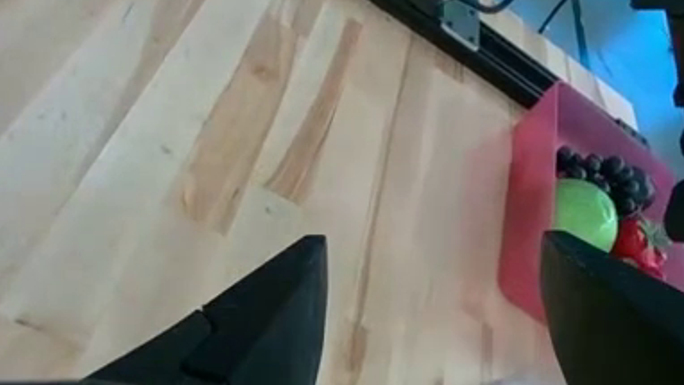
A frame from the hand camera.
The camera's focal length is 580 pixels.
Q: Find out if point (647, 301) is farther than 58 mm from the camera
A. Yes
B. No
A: A
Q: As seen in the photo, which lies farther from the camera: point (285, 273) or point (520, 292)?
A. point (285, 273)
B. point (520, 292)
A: B
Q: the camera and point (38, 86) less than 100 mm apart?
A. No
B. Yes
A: A
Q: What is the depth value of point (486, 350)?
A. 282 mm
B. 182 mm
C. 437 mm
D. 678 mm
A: C
